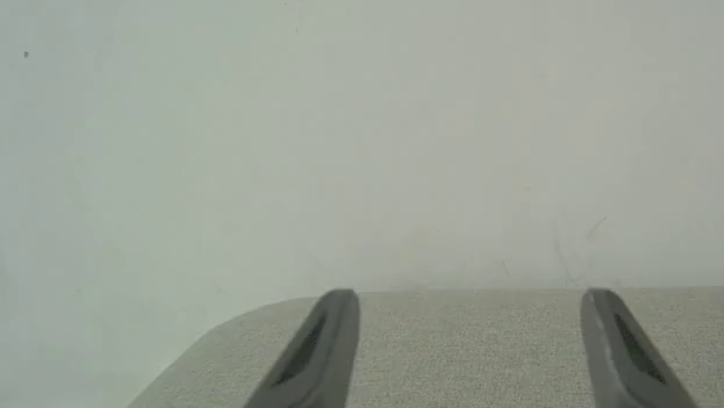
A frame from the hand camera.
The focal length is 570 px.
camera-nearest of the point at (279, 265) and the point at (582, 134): The point at (582, 134).
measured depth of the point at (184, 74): 59.8 cm.
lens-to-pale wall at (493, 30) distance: 47.8 cm.
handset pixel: Not in frame.
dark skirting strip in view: Nope.
